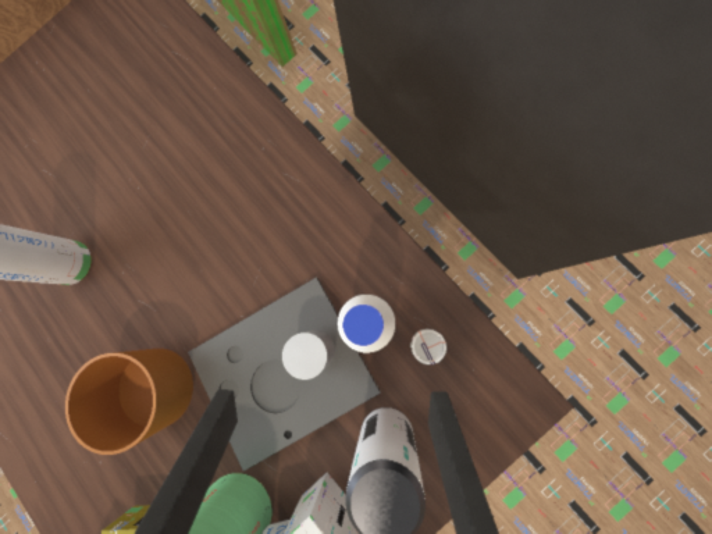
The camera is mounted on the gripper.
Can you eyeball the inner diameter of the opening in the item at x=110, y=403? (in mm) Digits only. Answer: 86
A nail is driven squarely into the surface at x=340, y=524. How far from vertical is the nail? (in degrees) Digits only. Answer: 90
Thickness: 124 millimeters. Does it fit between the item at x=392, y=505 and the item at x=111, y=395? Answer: Yes
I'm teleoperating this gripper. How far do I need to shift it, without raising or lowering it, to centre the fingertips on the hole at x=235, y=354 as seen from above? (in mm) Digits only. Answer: 143
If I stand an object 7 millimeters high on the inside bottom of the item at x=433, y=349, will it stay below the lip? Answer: Yes
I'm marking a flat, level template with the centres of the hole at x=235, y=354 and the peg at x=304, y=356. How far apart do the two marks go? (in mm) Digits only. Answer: 88
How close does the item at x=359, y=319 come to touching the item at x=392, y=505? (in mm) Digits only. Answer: 66
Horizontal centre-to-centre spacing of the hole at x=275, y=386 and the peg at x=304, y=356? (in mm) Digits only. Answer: 57
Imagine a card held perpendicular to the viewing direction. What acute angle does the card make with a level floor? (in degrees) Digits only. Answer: 9
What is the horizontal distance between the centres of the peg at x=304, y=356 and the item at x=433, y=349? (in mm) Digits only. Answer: 118
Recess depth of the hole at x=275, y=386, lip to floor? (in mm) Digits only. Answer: 4
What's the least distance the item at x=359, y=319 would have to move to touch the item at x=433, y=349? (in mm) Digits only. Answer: 23
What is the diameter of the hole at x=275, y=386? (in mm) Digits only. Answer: 55
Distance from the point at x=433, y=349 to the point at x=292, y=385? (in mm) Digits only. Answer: 153
